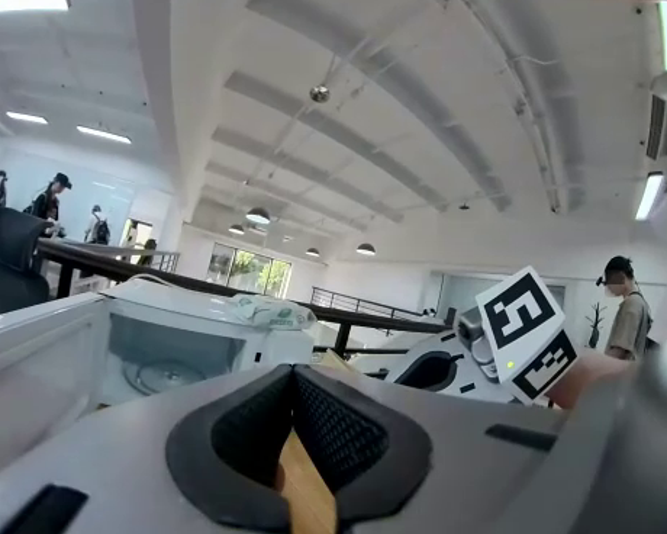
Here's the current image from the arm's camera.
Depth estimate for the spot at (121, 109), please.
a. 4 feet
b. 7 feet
b

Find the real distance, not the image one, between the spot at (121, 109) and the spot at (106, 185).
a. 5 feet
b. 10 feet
a

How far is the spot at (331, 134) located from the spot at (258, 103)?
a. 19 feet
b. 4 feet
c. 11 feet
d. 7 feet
b

